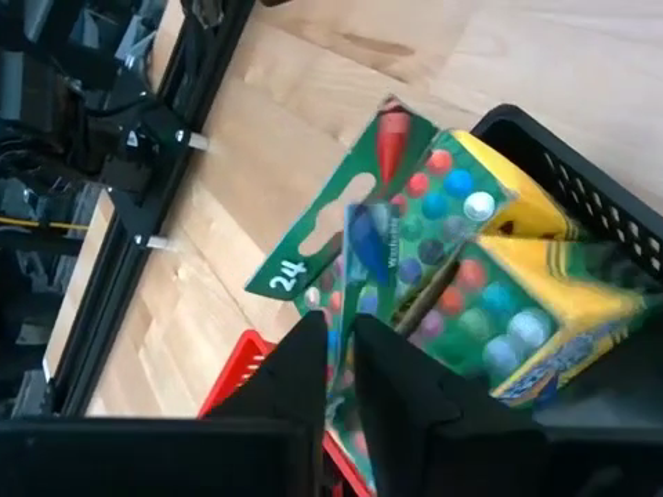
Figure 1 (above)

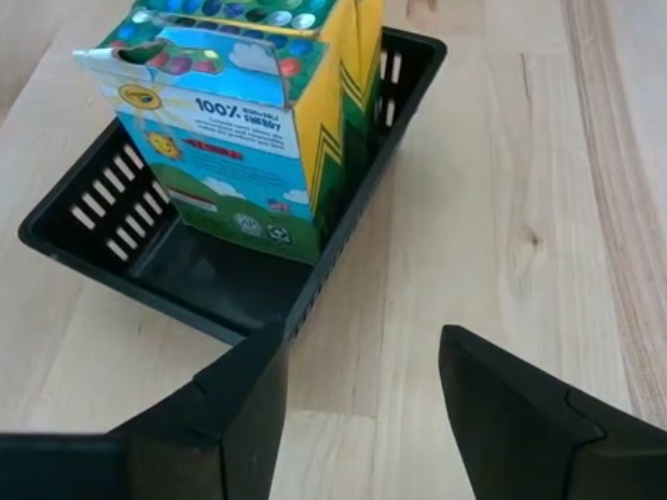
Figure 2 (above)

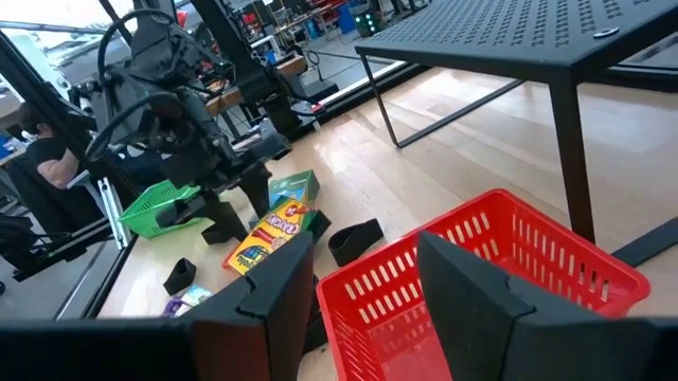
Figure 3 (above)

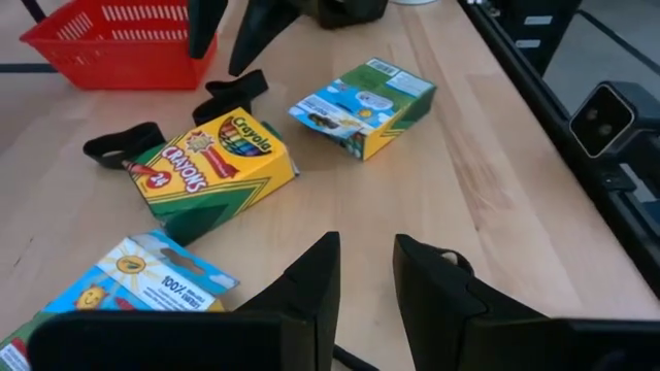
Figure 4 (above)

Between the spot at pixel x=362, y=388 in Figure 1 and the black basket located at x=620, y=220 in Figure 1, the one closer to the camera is the spot at pixel x=362, y=388 in Figure 1.
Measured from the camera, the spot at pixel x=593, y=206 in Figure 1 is 5.6 inches away.
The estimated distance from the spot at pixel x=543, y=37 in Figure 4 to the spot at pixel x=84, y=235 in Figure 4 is 30.8 inches.
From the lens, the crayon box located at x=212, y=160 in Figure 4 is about 9.1 inches away.
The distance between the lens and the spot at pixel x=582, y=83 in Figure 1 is 7.8 inches.
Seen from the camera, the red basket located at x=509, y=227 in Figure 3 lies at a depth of 9.7 inches.
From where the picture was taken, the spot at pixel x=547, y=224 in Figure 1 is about 5.0 inches away.
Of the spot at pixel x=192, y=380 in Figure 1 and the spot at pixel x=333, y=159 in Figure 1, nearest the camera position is the spot at pixel x=333, y=159 in Figure 1.
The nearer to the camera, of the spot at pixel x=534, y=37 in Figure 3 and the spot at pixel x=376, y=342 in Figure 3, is the spot at pixel x=534, y=37 in Figure 3.
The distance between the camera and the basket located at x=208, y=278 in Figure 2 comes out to 8.6 inches.
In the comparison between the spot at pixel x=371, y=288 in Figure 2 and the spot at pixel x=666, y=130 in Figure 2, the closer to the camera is the spot at pixel x=371, y=288 in Figure 2.
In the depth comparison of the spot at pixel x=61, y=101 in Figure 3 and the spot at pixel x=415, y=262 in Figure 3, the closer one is the spot at pixel x=415, y=262 in Figure 3.
